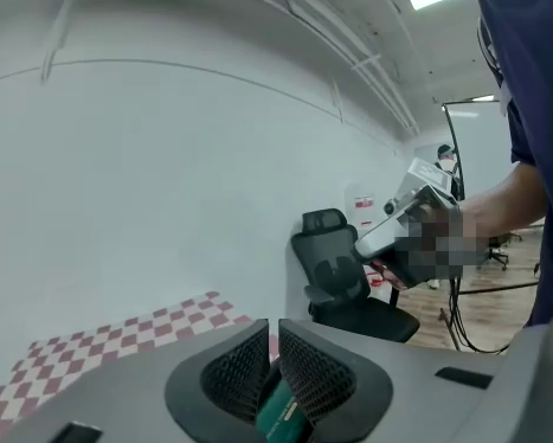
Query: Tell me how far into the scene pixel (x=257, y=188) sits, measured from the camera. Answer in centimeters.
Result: 114.5 cm
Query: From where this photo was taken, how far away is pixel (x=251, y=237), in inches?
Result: 43.0 in
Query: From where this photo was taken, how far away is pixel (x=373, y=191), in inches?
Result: 66.4 in
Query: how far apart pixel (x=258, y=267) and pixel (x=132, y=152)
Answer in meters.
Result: 0.956 m
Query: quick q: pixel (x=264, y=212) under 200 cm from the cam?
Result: yes
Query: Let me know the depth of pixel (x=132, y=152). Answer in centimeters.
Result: 69.2 cm
